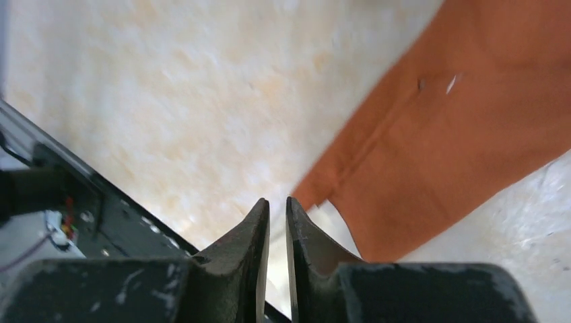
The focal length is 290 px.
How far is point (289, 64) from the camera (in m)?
0.231
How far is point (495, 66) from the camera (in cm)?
16.1
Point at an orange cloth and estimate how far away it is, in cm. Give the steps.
Location: (458, 124)
Edge pixels: (392, 68), (523, 176)
Size in the image = √((523 − 392)² + (176 − 68)²) = 170 px
True size ≈ 9.7 cm
Distance from the camera = focal length × true size / size in the image = 290 × 9.7 / 170 = 16.5 cm
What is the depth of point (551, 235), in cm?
15.9
